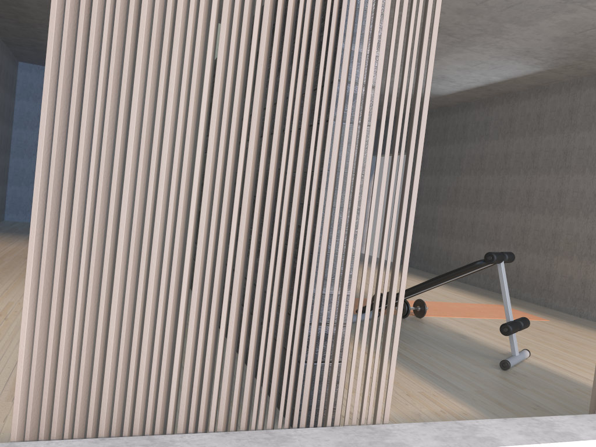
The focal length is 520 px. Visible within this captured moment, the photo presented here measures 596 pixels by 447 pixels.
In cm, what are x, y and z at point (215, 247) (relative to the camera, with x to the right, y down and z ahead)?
(-24, 7, 148)

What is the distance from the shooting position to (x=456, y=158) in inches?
322

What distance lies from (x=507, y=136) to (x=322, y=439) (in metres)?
6.58

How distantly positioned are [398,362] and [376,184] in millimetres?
1970

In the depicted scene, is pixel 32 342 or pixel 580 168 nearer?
pixel 32 342

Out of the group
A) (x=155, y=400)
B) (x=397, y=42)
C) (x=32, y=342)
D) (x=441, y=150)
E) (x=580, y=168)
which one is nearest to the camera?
(x=32, y=342)

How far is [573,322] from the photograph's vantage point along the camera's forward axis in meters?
5.47

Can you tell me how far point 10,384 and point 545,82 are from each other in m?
6.53

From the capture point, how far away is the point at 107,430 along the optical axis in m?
1.40

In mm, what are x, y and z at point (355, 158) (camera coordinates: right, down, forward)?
(237, -268, 2134)

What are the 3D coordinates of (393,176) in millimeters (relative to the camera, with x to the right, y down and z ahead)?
(299, -149, 1621)

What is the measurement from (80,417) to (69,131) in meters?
0.75

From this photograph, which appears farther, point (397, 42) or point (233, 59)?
point (397, 42)

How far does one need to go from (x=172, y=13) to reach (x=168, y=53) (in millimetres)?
104

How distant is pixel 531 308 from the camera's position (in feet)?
19.8

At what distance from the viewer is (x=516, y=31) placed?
4883 mm

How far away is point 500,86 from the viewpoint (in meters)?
6.89

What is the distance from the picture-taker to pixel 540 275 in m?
6.40

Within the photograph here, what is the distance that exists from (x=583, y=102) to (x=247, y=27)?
5842 mm

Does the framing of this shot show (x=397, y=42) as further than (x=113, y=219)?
Yes

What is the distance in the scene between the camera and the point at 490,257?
11.4 ft

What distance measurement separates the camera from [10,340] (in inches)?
112

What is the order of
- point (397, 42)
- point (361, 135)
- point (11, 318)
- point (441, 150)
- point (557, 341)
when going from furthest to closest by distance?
point (441, 150) → point (397, 42) → point (557, 341) → point (11, 318) → point (361, 135)
